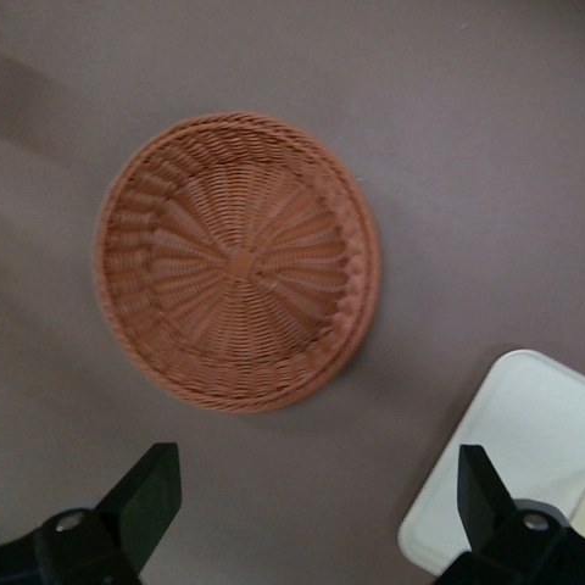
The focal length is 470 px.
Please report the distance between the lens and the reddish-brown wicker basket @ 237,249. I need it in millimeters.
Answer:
502mm or so.
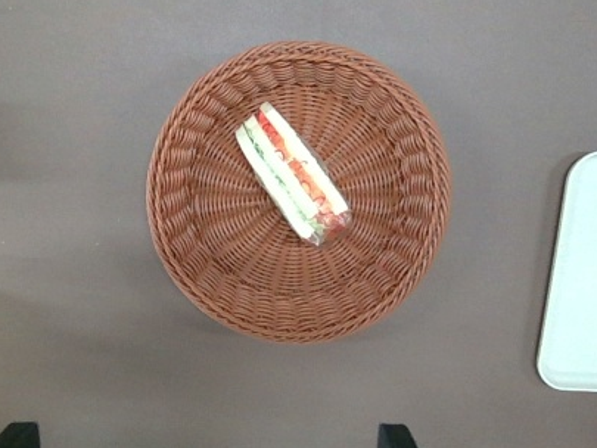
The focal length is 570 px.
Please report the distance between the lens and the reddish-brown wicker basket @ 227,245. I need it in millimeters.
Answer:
609mm or so.
